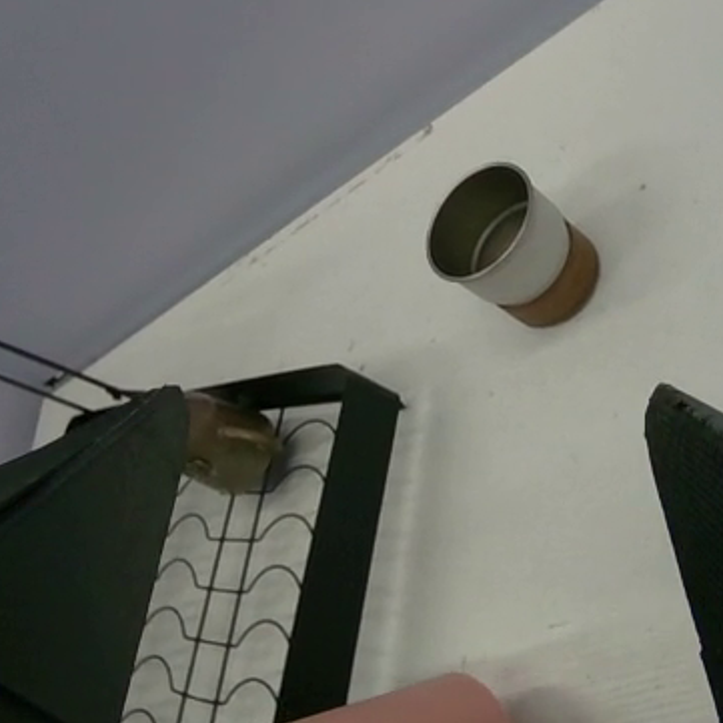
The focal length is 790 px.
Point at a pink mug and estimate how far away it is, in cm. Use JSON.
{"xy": [439, 721], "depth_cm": 34.3}
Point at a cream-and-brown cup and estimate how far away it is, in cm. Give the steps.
Pixel: (537, 261)
Opposite edges: (450, 192), (573, 315)
Apparent span = √((573 - 450)² + (315 - 192)²) = 174 px
Physical span ≈ 10.6 cm
Depth = focal length × physical span / apparent span = 790 × 10.6 / 174 = 48.1 cm
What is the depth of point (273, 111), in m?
0.709
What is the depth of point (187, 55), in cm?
65.5
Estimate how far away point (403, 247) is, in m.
0.633
